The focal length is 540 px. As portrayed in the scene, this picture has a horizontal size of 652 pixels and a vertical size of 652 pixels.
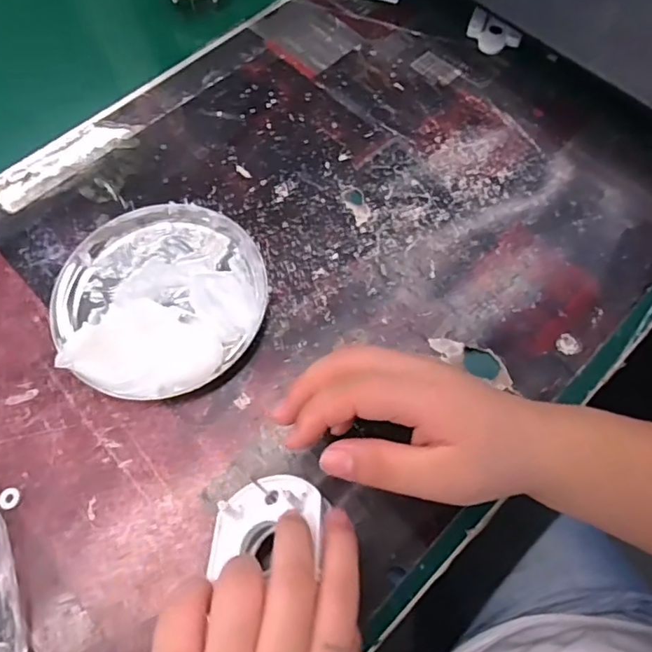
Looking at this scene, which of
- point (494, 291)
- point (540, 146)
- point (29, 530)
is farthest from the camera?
point (540, 146)

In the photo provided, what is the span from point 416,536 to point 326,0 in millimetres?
423

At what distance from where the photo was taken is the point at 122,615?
285 mm

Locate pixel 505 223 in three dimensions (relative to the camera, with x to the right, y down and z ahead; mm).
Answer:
(123, -70, 359)

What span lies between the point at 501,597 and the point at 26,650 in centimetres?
34.0

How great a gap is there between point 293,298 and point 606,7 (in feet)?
1.033

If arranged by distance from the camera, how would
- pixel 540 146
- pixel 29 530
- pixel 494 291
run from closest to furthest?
1. pixel 29 530
2. pixel 494 291
3. pixel 540 146

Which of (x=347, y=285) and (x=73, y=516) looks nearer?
(x=73, y=516)

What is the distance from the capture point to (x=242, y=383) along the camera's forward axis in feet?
1.074

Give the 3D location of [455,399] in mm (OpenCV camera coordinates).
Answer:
(58, 32, 239)

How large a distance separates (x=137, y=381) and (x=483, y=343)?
0.204 metres

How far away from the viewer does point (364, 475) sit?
0.237 meters

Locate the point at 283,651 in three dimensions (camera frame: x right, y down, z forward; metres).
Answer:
(-0.015, 0.121, 0.209)

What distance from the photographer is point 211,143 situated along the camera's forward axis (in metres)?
0.396

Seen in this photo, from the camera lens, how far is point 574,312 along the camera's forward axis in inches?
12.99

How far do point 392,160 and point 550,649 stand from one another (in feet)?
1.141

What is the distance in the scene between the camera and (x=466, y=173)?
14.88 inches

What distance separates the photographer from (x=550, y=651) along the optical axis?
1.171 ft

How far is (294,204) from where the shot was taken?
37.4 cm

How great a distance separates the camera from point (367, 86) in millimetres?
413

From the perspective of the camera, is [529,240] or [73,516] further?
[529,240]

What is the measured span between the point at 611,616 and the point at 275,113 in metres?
0.468

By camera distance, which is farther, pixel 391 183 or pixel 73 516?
pixel 391 183
